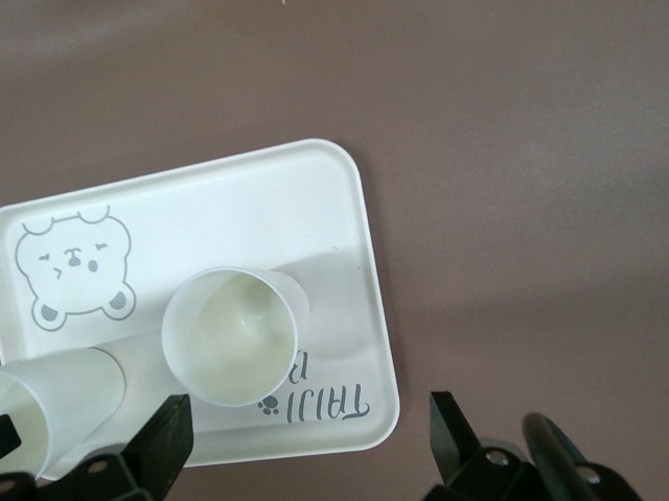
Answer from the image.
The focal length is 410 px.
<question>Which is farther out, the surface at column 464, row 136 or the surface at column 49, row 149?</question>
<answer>surface at column 49, row 149</answer>
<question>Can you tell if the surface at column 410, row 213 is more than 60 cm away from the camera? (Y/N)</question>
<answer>N.</answer>
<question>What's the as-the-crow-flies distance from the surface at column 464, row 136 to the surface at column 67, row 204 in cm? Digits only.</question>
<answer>30.3</answer>
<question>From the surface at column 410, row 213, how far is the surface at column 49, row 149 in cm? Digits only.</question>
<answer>28.6</answer>
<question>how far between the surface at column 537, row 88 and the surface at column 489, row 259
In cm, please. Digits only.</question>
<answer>11.9</answer>
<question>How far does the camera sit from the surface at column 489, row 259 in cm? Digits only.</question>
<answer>27.7</answer>
